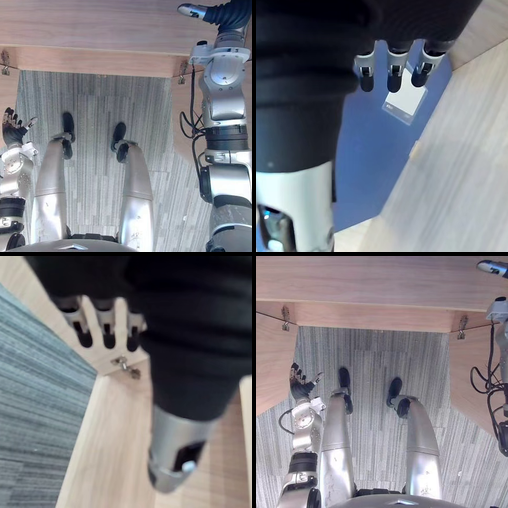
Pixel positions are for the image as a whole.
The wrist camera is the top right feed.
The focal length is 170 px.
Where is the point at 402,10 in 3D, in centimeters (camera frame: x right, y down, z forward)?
(0.8, -4.4, 6.8)

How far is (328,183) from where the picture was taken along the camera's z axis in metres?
0.07

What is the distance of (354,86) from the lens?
2.44 inches

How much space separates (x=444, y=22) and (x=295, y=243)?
11.2cm

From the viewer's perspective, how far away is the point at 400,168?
0.38m

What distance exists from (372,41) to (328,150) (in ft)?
0.15

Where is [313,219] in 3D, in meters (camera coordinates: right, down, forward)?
(-0.027, 0.037, 0.065)

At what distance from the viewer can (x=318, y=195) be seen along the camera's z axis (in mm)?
63

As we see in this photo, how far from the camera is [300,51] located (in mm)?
46

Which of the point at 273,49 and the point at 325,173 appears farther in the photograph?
the point at 325,173

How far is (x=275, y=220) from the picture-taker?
0.203 feet

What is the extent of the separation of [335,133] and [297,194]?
0.083 feet

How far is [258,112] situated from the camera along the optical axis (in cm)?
4.9

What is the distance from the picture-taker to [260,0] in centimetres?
4.1
